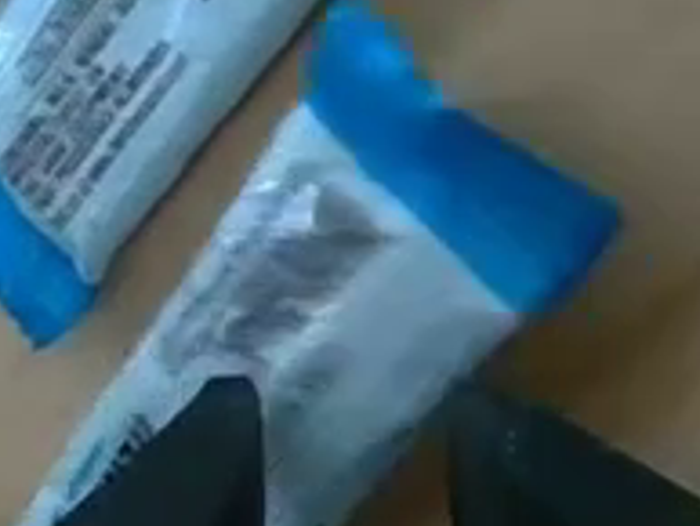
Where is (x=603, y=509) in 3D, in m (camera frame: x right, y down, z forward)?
(0.016, 0.016, 0.080)

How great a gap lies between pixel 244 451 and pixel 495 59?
50mm

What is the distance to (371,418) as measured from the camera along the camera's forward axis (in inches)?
4.37

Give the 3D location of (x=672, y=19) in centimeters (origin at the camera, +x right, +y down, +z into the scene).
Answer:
(2.9, -2.2, 10.9)

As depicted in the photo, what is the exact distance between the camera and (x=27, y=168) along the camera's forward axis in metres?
0.132

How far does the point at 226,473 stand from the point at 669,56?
57mm

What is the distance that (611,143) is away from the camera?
0.371 feet

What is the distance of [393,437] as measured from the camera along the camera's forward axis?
111 mm

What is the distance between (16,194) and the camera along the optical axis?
134 millimetres

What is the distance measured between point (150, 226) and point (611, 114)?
5.4cm

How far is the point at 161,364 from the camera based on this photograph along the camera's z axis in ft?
0.404

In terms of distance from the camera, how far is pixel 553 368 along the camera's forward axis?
4.65 inches

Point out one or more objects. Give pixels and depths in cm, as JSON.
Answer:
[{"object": "blue-and-white bar", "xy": [346, 248], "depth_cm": 11.0}]

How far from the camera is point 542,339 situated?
0.387ft

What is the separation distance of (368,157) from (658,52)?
0.093 feet
